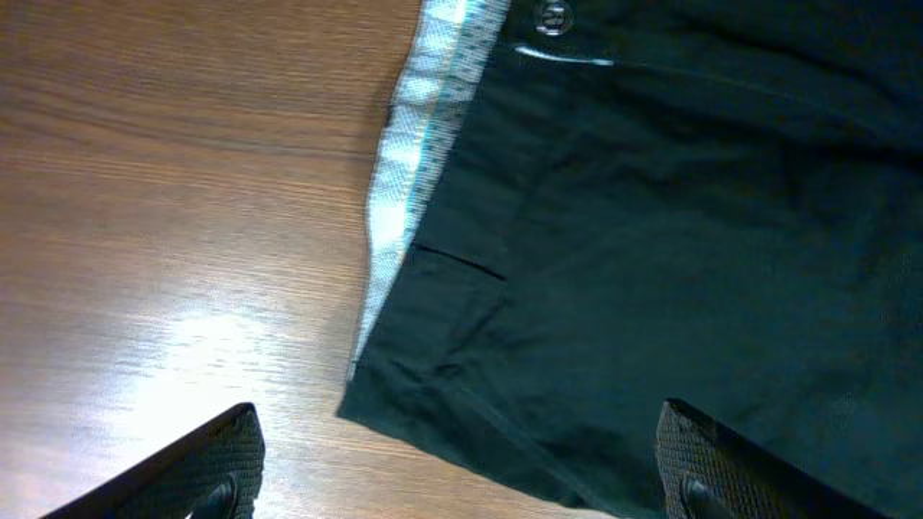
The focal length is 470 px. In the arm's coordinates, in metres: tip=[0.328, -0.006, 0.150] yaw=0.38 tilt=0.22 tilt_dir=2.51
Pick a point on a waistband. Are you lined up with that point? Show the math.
Waistband: pixel (411, 172)
Spot straight below the gripper: (496, 244)
Gap right in the image ≈ -0.044 m
Gap up in the image ≈ 0.037 m
Image right, in the arm's axes = (cos(yaw), sin(yaw)) = (cos(0.38), sin(0.38)) = (0.929, 0.371)
Image up, in the arm's axes = (-sin(yaw), cos(yaw)) = (-0.371, 0.929)
Move = gap right × image right + gap up × image up = -0.044 × (0.929, 0.371) + 0.037 × (-0.371, 0.929) = (-0.055, 0.018) m
Target = tip + move = (0.328, -0.006) + (-0.055, 0.018) = (0.273, 0.012) m
Length of the move = √((-0.055)² + 0.018²) = 0.058 m
Lined up (within 0.02 m)? 0.058 ≥ 0.02, so no
